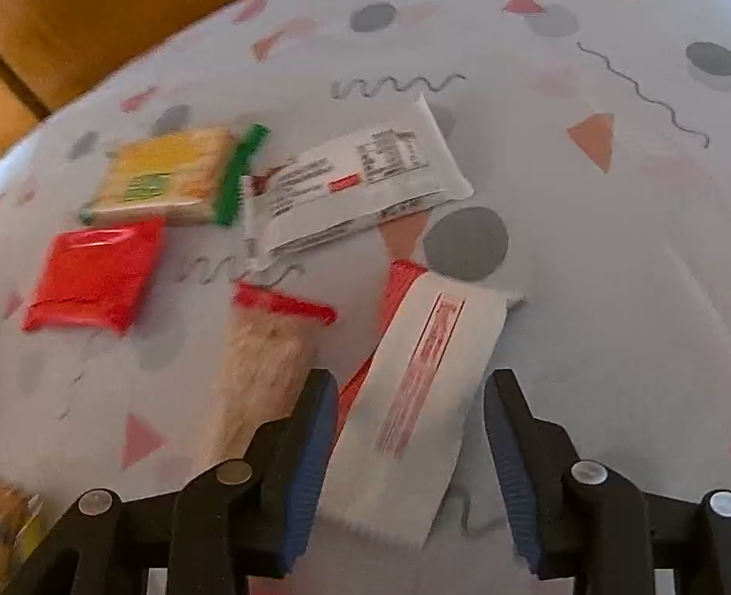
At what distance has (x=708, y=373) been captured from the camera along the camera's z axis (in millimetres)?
114

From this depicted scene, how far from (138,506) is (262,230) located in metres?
0.127

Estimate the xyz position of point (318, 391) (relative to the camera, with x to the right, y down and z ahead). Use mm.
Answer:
(-11, 21, 105)

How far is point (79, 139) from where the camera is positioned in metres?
0.306

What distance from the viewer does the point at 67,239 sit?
0.230 metres

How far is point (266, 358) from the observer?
146 millimetres

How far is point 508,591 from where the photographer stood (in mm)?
109

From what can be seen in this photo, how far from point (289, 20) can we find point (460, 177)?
0.644 feet

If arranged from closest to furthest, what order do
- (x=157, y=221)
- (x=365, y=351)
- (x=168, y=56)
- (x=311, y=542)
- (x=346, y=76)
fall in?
(x=311, y=542) < (x=365, y=351) < (x=157, y=221) < (x=346, y=76) < (x=168, y=56)

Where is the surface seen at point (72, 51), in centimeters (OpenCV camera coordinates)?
(-28.0, -21.6, 33.4)

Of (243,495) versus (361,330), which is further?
(361,330)

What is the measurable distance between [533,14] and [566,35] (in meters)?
0.027

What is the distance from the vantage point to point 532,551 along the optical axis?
0.067 meters

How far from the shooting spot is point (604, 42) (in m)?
0.185

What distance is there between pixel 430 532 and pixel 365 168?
13.2cm

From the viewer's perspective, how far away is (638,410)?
0.119 meters

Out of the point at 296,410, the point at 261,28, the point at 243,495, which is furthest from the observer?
the point at 261,28

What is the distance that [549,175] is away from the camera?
16.3cm

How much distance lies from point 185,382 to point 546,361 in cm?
13.3

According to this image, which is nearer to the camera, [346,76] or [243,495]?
[243,495]

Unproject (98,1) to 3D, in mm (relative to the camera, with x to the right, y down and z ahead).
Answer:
(-240, -245, 302)

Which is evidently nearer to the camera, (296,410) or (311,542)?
(296,410)

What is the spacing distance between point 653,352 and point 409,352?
2.94 inches
